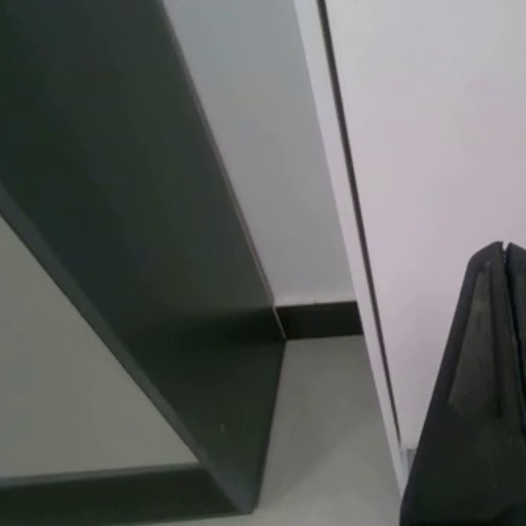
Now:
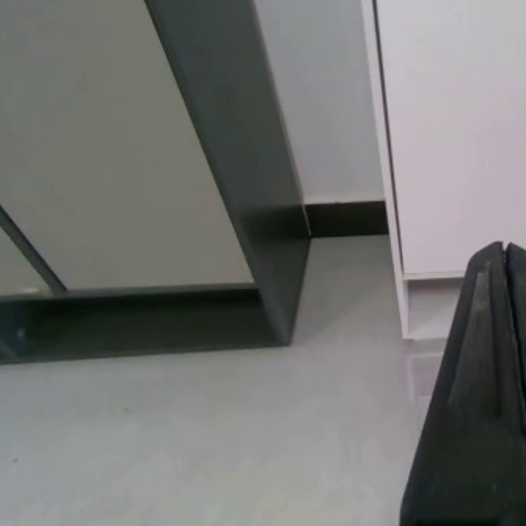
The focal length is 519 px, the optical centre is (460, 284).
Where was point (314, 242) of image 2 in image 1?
[290, 346]
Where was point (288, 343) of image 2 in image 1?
[250, 509]
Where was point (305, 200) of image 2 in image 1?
[275, 301]
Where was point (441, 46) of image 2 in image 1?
[457, 201]
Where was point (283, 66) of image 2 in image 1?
[238, 153]
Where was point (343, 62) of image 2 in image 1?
[317, 146]
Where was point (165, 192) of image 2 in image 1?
[53, 384]
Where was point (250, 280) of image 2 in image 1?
[189, 459]
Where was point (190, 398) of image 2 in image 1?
out of view
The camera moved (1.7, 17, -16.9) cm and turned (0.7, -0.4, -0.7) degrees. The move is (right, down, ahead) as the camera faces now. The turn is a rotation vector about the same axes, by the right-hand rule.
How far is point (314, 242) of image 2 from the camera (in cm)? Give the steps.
In image 1: (290, 346)
Lens distortion: small
With the camera's turn undone = (290, 346) rotated by (-0.7, 0.4, 0.7) degrees = (293, 350)
Parallax in y = 350 − 242 = 108 px
Pixels from centre = 350 − 284 = 66 px
Depth = (focal length × move down − pixels from centre × move ahead) ÷ parallax = (519 × 17 − 66 × (-16.9)) ÷ 108 = (8823 − (-1115.4)) ÷ 108 = 9938.4 ÷ 108 = 92.0 cm
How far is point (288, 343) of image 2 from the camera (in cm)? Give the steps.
In image 1: (250, 509)
Lens distortion: small
With the camera's turn undone = (250, 509) rotated by (-0.7, 0.4, 0.7) degrees = (250, 513)
Parallax in y = 513 − 343 = 170 px
Pixels from centre = 513 − 284 = 229 px
Depth = (focal length × move down − pixels from centre × move ahead) ÷ parallax = (519 × 17 − 229 × (-16.9)) ÷ 170 = (8823 − (-3870.1)) ÷ 170 = 12693.1 ÷ 170 = 74.7 cm
